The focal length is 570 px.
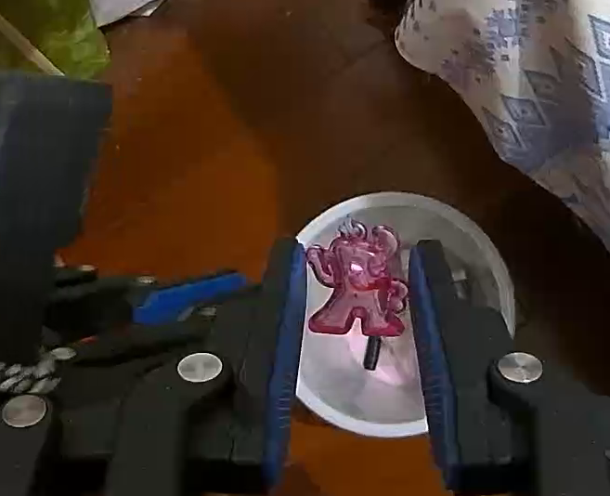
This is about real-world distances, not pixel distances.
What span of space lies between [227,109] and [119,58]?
20.2 centimetres

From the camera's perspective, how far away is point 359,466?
580 mm

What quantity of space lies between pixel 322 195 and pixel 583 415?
56.8 cm

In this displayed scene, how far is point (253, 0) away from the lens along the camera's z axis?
692 millimetres

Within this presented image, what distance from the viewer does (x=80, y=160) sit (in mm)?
116

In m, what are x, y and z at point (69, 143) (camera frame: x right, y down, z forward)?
(-0.050, -0.020, 0.113)

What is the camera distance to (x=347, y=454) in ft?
1.920

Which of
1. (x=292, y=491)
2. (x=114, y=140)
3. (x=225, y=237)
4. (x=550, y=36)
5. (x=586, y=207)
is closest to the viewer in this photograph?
(x=550, y=36)

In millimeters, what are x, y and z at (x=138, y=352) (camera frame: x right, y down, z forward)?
(-47, 31, 159)

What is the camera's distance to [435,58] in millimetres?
249

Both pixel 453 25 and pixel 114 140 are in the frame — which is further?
pixel 114 140

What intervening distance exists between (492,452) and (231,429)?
0.034 m

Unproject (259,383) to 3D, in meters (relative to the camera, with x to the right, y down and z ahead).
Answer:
(-0.007, 0.020, 0.082)

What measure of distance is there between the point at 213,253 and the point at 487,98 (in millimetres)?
462

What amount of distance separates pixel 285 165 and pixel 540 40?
461 millimetres

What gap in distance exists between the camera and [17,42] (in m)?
0.614

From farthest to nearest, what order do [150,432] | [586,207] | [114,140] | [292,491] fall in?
[114,140]
[292,491]
[586,207]
[150,432]

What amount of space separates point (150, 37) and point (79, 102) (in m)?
0.688

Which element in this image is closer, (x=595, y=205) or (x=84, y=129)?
(x=84, y=129)

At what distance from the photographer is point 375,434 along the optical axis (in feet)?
1.301

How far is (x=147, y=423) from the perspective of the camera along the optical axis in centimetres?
7.1

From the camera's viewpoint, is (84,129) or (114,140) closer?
(84,129)

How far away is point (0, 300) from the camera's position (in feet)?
0.346
